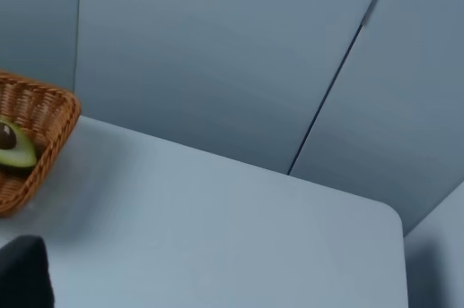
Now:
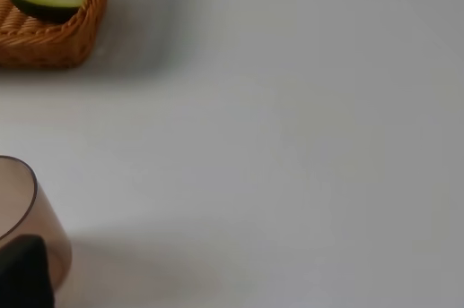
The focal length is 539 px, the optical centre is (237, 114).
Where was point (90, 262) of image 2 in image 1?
out of view
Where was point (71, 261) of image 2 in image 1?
out of view
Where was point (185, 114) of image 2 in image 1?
[83, 294]
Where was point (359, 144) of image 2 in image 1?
out of view
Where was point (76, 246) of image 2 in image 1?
out of view
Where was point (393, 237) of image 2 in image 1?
out of view
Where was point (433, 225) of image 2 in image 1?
out of view
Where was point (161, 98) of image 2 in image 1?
[69, 271]
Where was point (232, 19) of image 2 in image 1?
[152, 203]
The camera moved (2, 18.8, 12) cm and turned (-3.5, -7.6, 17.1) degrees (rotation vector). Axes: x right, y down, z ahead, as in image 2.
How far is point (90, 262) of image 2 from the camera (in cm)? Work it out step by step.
Match in image 1: out of view, so can't triangulate
Depth: about 40.4 cm
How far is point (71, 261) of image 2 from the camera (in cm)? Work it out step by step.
Match in image 1: out of view, so can't triangulate
Depth: about 40.5 cm
